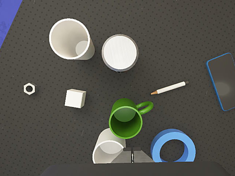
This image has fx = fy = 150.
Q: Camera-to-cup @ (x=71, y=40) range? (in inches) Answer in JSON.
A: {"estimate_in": 13.7}
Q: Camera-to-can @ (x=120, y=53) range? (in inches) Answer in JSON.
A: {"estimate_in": 10.4}
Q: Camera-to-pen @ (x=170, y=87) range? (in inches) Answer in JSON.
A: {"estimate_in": 14.9}
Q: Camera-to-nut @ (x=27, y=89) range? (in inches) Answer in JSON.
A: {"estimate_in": 15.4}
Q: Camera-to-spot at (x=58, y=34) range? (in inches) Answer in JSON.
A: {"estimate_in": 11.5}
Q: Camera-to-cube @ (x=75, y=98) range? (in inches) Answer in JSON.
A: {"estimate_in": 14.1}
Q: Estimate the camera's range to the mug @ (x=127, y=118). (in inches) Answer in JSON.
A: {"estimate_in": 15.5}
